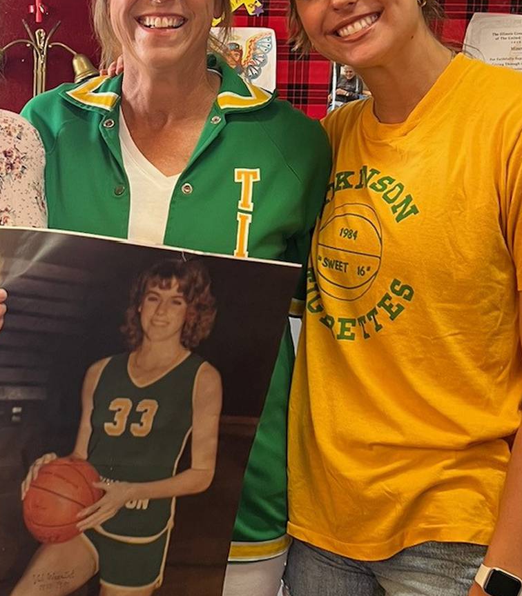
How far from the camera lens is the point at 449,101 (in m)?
1.08

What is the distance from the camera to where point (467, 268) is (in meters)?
1.03

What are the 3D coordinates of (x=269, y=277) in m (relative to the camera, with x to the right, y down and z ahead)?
(0.01, -0.02, 0.99)

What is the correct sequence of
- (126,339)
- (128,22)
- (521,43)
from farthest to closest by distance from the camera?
(521,43), (128,22), (126,339)

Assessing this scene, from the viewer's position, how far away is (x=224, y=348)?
1.00 m

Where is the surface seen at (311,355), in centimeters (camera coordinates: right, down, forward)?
(6, 7, 115)

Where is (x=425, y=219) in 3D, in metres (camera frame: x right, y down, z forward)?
(0.18, -0.09, 1.04)

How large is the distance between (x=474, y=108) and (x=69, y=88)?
538 millimetres

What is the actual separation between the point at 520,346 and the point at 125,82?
607 mm

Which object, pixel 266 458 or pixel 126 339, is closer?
pixel 126 339

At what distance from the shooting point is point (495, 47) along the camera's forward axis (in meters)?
2.36

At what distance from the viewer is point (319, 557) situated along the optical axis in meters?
1.15

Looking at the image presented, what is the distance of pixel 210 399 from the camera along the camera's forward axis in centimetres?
102

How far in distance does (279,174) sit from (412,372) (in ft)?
0.99

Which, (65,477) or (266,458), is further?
(266,458)

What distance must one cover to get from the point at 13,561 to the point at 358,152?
639 millimetres

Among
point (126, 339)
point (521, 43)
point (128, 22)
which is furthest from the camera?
point (521, 43)

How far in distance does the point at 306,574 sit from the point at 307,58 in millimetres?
1531

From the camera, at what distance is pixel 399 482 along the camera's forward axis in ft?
3.45

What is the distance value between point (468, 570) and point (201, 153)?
598mm

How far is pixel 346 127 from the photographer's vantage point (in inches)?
47.4

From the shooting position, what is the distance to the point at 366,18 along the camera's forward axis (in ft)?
3.59

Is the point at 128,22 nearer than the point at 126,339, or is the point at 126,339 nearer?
the point at 126,339
